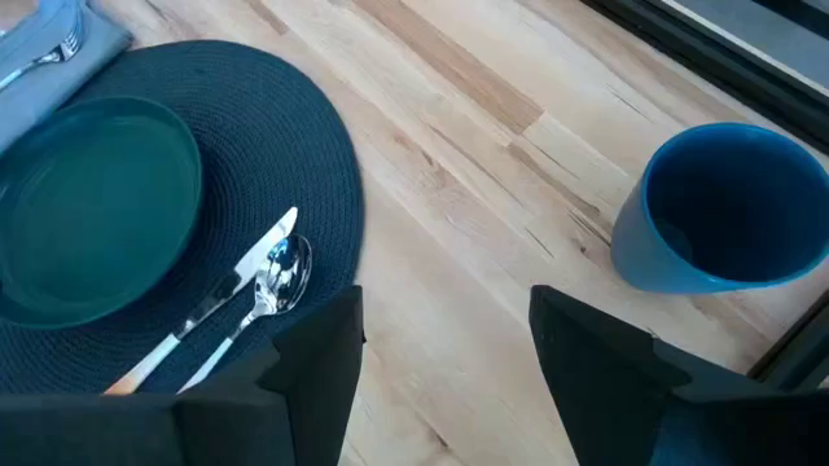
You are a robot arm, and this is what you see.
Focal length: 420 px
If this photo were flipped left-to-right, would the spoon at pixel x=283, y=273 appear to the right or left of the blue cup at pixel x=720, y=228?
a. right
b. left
a
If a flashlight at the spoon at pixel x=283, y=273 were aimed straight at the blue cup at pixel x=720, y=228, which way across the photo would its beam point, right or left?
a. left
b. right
b
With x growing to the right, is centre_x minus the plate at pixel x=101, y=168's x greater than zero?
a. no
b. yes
b
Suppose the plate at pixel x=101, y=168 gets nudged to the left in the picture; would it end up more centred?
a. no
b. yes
a
